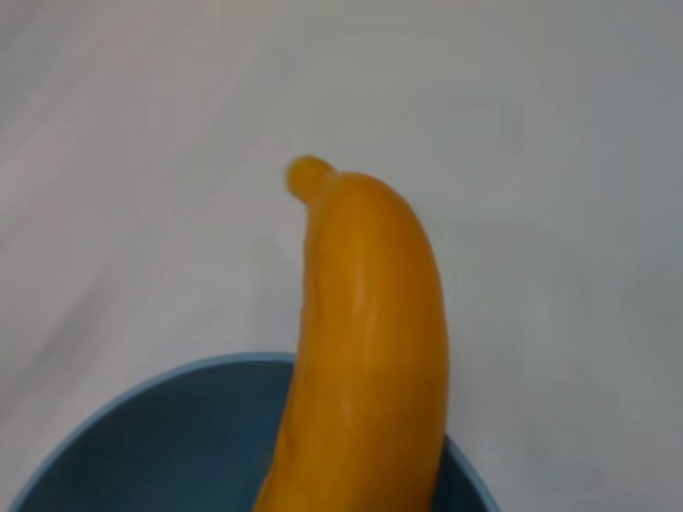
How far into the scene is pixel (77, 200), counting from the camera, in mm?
Around 341mm.
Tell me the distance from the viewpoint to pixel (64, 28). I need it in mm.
Around 410mm.
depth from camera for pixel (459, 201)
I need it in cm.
Around 30.9cm.
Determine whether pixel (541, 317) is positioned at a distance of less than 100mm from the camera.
No.
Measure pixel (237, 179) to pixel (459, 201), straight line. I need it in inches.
Around 4.5in.
